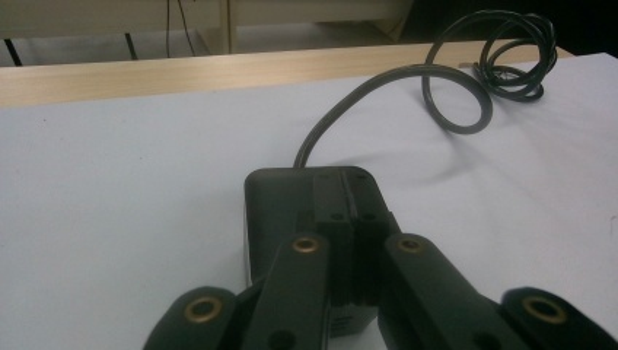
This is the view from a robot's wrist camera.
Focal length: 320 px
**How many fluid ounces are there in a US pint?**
16 fluid ounces

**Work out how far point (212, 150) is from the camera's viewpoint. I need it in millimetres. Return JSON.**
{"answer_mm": 225}

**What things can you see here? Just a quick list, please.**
Black box-shaped device, coiled cable, gripper, white sheet, wooden table

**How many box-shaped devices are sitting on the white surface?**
There is one box-shaped device on the white surface.

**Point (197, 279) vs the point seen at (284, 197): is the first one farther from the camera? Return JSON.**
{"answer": true}

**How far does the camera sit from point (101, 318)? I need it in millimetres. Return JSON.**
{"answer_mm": 144}

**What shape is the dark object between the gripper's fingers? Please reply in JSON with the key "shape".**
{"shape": "box with rounded corners"}

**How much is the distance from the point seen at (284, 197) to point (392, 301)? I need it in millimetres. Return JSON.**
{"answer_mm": 66}

